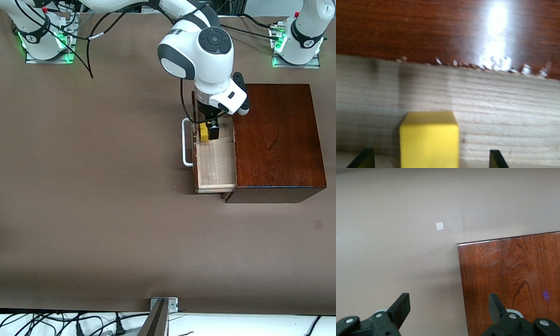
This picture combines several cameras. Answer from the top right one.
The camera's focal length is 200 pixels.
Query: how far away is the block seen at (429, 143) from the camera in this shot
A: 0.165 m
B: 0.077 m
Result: A
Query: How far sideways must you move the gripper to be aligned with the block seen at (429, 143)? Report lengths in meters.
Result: 0.004 m left
